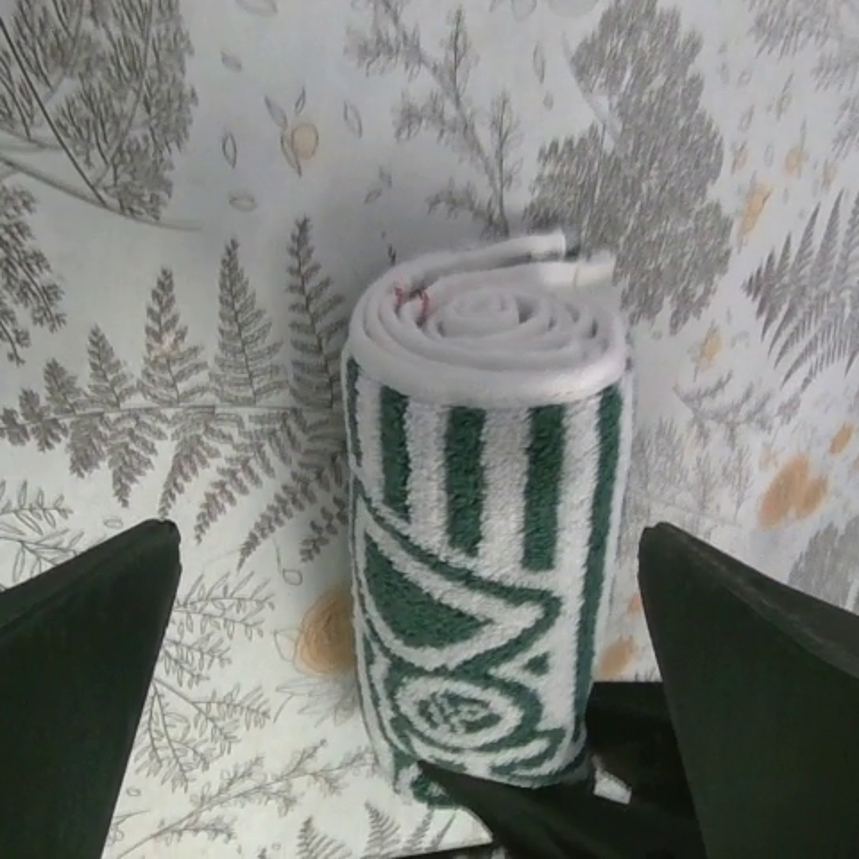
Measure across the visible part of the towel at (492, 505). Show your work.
True span ≈ 15.6 cm
Opposite edges: (481, 247), (505, 783)
Span in pixels = √((505 - 481)² + (783 - 247)²) = 537 px
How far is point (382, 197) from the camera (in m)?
0.21
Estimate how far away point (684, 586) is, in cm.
12.4
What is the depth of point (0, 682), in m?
0.09
